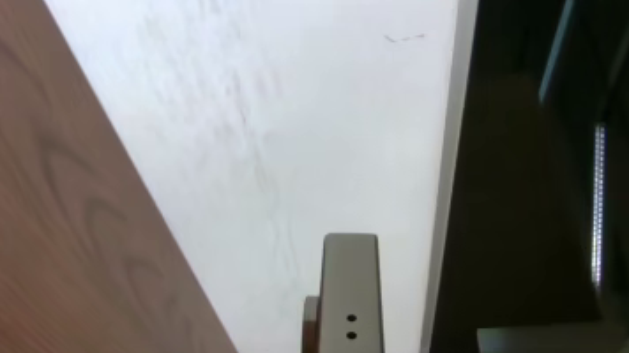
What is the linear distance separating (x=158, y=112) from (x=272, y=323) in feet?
1.792

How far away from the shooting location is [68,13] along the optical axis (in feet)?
1.718

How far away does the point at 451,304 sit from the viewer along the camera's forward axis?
3.523 ft

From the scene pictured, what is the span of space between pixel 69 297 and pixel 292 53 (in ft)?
0.986

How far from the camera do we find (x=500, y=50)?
0.618 m

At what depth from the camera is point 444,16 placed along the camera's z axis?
515 millimetres

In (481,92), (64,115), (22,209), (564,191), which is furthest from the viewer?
(564,191)

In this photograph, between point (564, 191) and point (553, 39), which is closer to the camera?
point (553, 39)

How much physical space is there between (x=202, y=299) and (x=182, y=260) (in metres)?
0.119

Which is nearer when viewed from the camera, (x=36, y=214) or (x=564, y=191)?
(x=36, y=214)

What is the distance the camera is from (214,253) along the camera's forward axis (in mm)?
844

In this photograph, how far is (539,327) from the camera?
1.217 m

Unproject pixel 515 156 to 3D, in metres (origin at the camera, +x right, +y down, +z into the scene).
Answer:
(0.280, -0.028, 0.783)

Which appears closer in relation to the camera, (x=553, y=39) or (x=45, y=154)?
(x=45, y=154)

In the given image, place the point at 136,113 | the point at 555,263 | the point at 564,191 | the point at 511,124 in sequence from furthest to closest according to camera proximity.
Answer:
the point at 555,263, the point at 564,191, the point at 511,124, the point at 136,113

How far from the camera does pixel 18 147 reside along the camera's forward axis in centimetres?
46.4

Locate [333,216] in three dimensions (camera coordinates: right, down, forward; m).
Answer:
(0.026, 0.054, 0.766)

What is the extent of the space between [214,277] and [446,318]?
0.476 m

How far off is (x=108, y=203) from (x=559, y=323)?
1.011 meters

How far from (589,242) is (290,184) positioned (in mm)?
600

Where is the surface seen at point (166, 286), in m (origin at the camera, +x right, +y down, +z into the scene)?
(-0.193, 0.147, 0.771)

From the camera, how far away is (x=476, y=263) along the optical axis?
0.996 meters

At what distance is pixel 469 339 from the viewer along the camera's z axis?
3.875 ft
